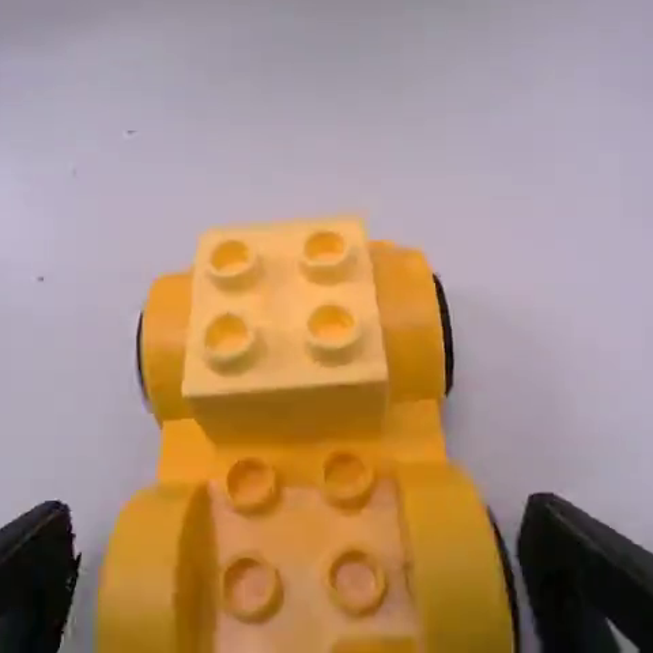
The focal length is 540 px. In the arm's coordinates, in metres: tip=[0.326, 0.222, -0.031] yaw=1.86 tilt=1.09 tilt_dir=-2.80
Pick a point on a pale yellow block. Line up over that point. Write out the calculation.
Pale yellow block: at (287, 305)
Going straight down, the gripper lands at: (299, 528)
Gap right in the picture ~ 0.002 m
Gap up in the picture ~ 0.027 m
Picture right, in the arm's axes = (cos(yaw), sin(yaw)) = (cos(1.86), sin(1.86)) = (-0.285, 0.958)
Picture up, in the arm's axes = (-sin(yaw), cos(yaw)) = (-0.958, -0.285)
Move = gap right * picture right + gap up * picture up = 0.002 * (-0.285, 0.958) + 0.027 * (-0.958, -0.285) = (-0.026, -0.006) m
New position = tip + move = (0.326, 0.222) + (-0.026, -0.006) = (0.300, 0.216) m
Distance to move = sqrt((-0.026)**2 + (-0.006)**2) = 0.027 m
Lined up to begin with (within 0.02 m)? 0.027 >= 0.02, so no
